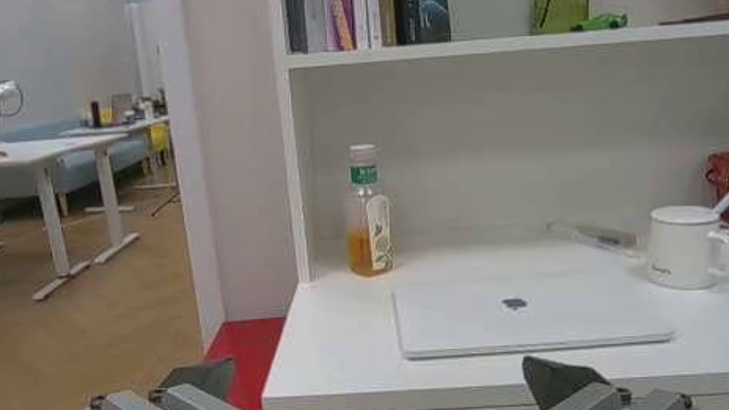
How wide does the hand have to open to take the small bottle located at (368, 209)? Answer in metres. 0.065
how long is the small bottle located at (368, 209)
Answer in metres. 0.201
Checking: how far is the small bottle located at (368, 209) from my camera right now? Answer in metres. 0.917
